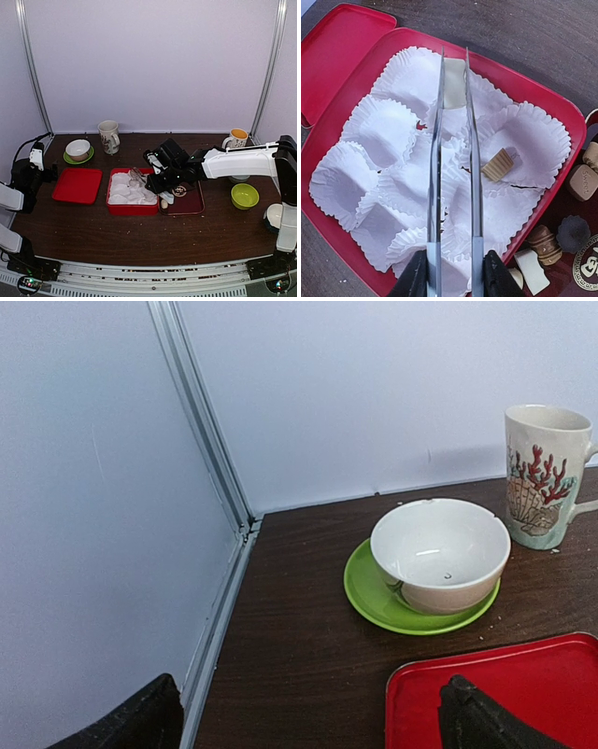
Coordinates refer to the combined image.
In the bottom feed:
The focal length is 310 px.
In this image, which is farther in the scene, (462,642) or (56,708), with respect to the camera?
(462,642)

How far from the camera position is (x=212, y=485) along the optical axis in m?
0.454

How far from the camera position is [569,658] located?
17.6 centimetres

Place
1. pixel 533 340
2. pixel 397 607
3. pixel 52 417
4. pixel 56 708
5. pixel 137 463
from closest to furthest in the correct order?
pixel 56 708 → pixel 52 417 → pixel 397 607 → pixel 137 463 → pixel 533 340

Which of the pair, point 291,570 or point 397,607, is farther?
point 291,570

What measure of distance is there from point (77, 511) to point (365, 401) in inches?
14.82

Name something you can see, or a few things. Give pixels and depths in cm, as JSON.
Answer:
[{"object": "bench", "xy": [299, 619], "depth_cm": 29.8}, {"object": "green saucer", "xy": [369, 591], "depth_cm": 28.8}, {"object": "red lid", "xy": [523, 684], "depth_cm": 17.8}, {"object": "white bowl", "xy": [440, 549], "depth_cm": 28.7}, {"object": "mug", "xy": [542, 474], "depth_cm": 23.1}]

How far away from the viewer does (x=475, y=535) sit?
0.259 m

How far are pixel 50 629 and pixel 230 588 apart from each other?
0.223 meters

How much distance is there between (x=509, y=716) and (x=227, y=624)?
0.959 feet

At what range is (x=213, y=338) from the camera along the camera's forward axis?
374 mm

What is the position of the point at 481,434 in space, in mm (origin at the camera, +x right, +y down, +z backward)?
(267, -153, -414)

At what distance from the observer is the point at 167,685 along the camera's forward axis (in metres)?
0.087

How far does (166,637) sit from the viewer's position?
28.6cm

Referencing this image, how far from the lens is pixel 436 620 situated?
238mm

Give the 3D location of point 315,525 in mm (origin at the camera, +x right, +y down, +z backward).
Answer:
(12, -12, -429)

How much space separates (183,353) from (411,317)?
318mm

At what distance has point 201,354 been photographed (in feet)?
1.277
